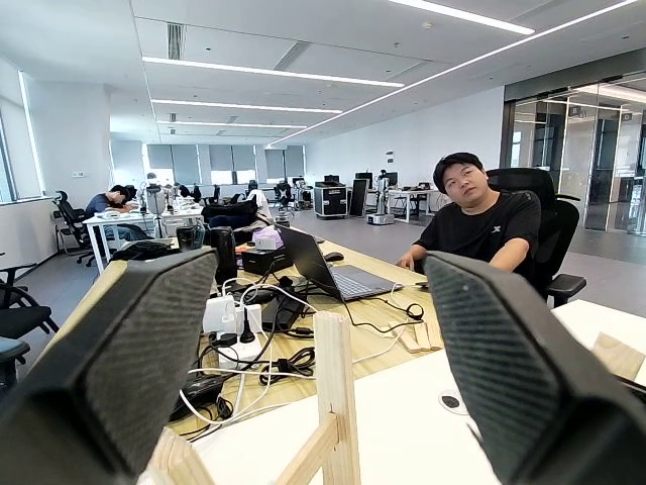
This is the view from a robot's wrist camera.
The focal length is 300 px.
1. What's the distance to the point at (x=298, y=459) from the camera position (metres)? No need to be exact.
0.25 m.
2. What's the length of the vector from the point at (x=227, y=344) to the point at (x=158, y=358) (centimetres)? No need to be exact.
66 cm.
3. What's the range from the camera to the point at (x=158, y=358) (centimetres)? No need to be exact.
7 cm.
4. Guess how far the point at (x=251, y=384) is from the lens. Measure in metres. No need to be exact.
0.58 m.
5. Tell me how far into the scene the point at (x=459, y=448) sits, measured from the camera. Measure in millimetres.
427 mm.
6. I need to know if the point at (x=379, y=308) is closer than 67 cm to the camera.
No.
